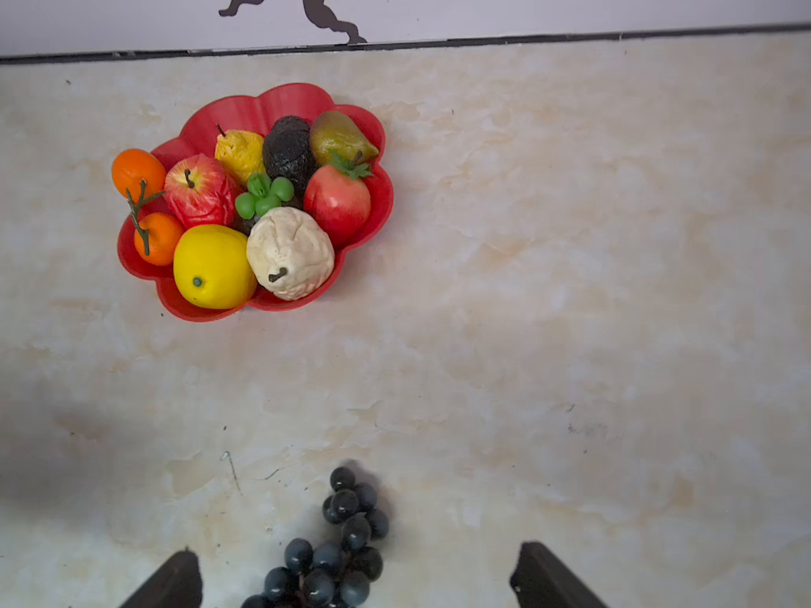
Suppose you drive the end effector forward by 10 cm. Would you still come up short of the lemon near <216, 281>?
Yes
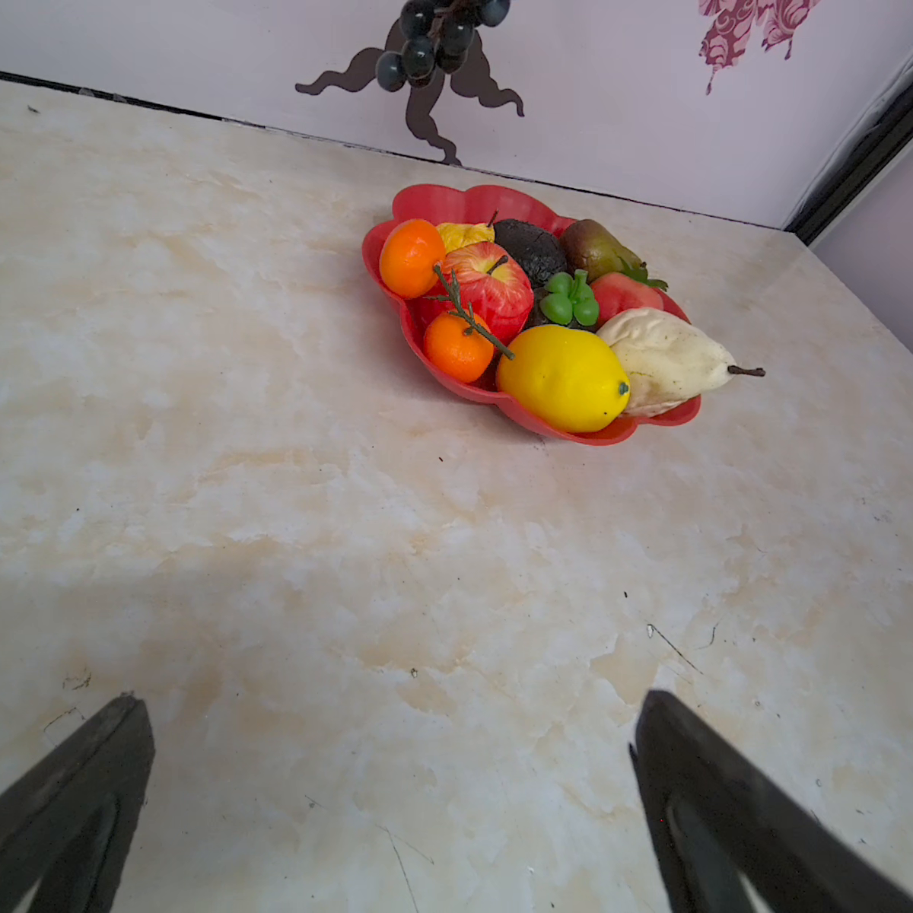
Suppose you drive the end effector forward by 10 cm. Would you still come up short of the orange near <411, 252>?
Yes
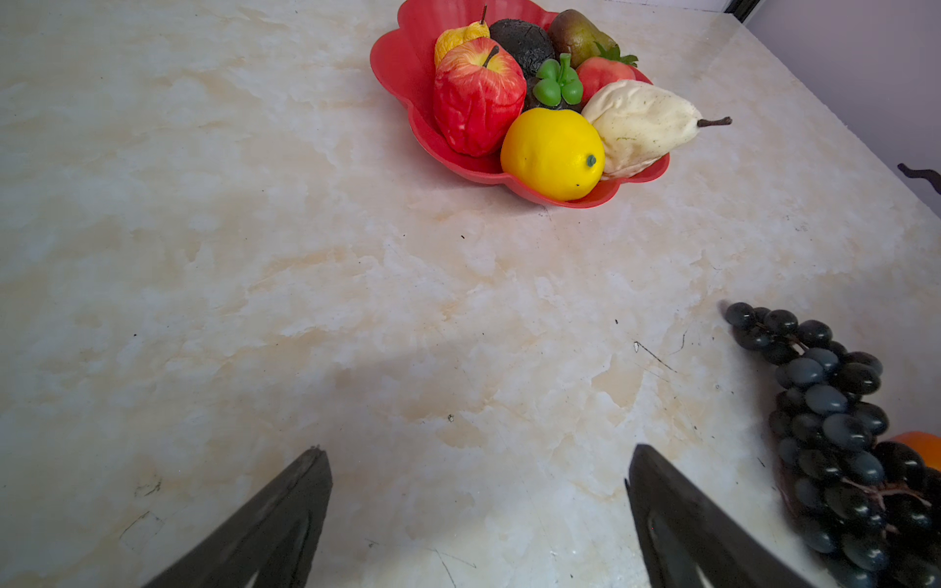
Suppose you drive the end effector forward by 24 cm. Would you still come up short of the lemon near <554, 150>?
No
